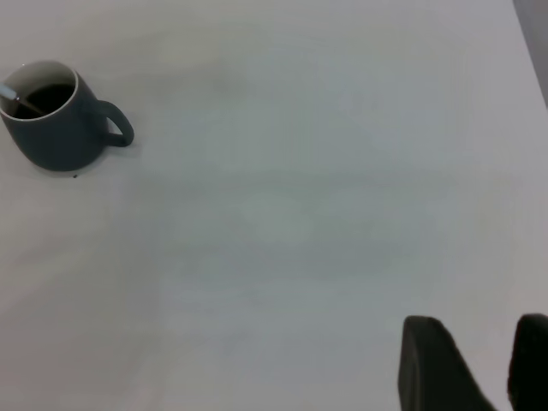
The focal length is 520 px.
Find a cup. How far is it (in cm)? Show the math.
Position in the image: (56, 133)
Endpoints: (16, 145), (92, 94)
Apparent size = sqrt((92 - 16)^2 + (145 - 94)^2) = 92 px
Actual size: about 9.4 cm
Distance from the camera = focal length * actual size / apparent size = 520 * 9.4 / 92 = 53.1 cm
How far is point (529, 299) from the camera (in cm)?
48.4
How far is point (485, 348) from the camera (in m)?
0.462
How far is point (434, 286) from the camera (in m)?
0.492
